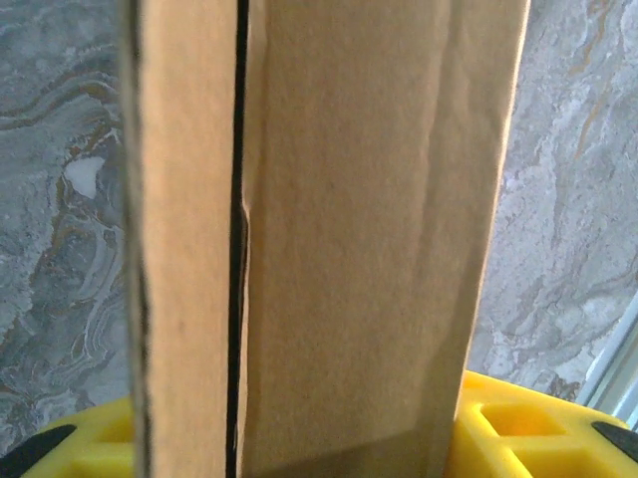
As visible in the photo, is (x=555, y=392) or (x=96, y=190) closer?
(x=96, y=190)

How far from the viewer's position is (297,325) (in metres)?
0.06

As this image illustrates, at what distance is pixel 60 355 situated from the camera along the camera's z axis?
0.704 ft

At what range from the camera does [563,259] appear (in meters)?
0.20

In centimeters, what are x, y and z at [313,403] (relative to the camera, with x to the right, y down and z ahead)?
(-0.2, 2.7, 6.3)

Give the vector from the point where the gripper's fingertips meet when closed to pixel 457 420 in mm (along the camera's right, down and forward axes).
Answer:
(21, -4, -27)

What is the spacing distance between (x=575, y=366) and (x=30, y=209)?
0.30 metres

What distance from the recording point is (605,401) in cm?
22.0

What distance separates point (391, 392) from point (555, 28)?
19.7 cm

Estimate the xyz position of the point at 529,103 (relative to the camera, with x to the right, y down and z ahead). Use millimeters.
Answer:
(100, -66, 187)

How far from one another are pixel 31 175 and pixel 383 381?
213 millimetres

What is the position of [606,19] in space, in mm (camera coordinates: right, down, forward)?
(131, -102, 180)

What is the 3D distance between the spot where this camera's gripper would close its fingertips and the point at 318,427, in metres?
0.03

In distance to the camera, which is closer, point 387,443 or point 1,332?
point 387,443

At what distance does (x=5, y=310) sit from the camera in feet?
0.69

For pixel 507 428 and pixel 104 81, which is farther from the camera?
pixel 104 81

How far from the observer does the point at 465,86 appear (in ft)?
0.18

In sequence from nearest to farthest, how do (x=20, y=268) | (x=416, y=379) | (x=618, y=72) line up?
(x=416, y=379) < (x=618, y=72) < (x=20, y=268)

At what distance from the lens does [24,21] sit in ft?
0.59

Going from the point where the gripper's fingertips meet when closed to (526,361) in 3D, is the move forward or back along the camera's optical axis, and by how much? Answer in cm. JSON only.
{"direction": "forward", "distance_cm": 12.2}

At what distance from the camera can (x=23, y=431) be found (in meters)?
0.22

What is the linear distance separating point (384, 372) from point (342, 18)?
0.05m

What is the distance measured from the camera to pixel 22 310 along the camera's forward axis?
21.0cm

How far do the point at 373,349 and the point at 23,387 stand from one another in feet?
0.81

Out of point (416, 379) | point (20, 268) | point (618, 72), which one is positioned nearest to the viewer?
point (416, 379)

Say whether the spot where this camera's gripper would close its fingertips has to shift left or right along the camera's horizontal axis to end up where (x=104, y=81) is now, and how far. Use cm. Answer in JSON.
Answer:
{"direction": "left", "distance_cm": 10.7}

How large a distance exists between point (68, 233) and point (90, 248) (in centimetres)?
1.3
